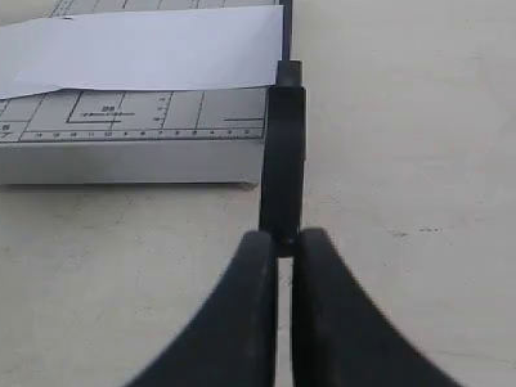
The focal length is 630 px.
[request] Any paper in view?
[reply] yes
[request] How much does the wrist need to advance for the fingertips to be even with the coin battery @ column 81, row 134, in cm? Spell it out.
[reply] no coin battery visible
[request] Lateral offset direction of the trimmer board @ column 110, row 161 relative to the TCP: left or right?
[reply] left
